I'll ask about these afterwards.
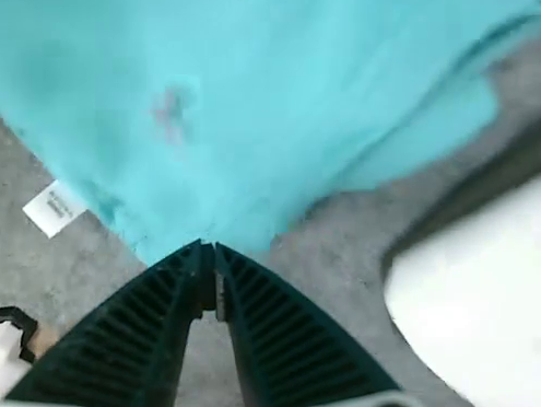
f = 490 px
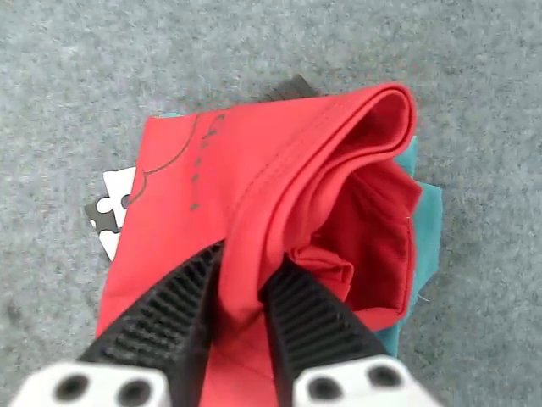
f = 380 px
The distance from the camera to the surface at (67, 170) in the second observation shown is 27.7 centimetres.
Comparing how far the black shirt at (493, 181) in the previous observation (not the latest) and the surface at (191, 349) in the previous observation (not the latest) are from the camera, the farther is the surface at (191, 349) in the previous observation (not the latest).
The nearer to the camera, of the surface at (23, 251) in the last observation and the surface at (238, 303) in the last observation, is the surface at (238, 303) in the last observation.
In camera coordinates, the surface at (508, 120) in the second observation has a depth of 26.9 centimetres.
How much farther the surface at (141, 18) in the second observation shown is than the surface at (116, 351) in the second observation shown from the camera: 19.8 centimetres.
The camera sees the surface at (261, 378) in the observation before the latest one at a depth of 9.0 centimetres.
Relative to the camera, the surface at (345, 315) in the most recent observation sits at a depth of 9.7 centimetres.
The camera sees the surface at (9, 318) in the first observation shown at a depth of 24.1 centimetres.
